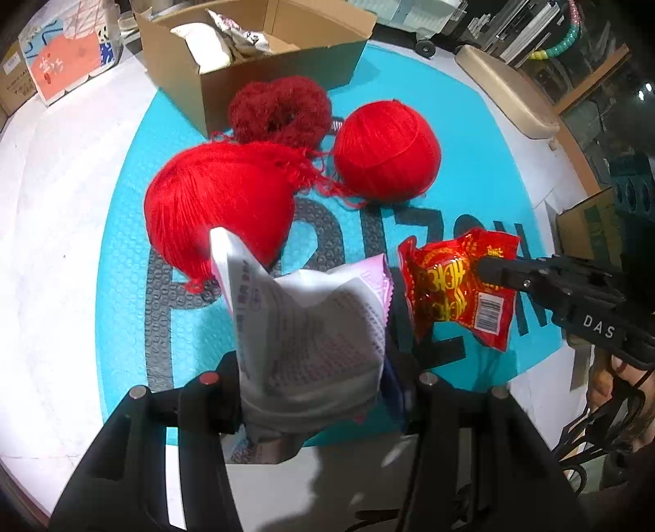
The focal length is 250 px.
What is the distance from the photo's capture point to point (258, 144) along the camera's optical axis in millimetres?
194

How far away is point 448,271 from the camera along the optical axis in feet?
0.504

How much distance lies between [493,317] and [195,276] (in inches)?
8.13

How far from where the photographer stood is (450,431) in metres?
0.048

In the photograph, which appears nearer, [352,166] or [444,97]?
[352,166]

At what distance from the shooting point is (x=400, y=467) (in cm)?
18.2

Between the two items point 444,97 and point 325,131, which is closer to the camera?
point 325,131

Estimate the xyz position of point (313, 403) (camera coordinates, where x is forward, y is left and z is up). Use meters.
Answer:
(0.077, 0.002, -0.048)

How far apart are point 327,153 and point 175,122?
7.29 inches

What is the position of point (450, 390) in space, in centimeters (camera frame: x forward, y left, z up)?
(6.6, -4.2, -4.1)

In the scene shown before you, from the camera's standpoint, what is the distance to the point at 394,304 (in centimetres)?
22.7

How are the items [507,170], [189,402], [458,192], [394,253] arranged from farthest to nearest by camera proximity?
[507,170] > [458,192] > [394,253] > [189,402]

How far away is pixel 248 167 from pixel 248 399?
0.382 ft

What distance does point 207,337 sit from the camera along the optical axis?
7.12 inches

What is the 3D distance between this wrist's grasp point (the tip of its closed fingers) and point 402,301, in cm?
12.7

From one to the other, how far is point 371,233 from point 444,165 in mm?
174

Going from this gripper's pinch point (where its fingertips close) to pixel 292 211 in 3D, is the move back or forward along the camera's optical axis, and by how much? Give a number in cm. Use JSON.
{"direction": "forward", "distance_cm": 4.0}

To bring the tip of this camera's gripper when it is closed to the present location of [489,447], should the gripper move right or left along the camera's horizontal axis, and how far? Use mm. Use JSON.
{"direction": "right", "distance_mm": 48}

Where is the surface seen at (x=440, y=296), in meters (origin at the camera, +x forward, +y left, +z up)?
(0.160, -0.084, -0.023)

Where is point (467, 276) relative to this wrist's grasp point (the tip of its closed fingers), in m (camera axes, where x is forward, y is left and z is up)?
(0.020, -0.101, 0.026)

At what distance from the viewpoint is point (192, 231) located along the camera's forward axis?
123 mm

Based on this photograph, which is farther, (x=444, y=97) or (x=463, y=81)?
(x=463, y=81)

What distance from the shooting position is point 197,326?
0.181 m

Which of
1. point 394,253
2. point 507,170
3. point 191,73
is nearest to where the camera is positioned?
point 191,73

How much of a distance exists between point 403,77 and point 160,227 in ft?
1.532

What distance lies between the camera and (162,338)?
0.170 metres

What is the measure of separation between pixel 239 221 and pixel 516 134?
748 millimetres
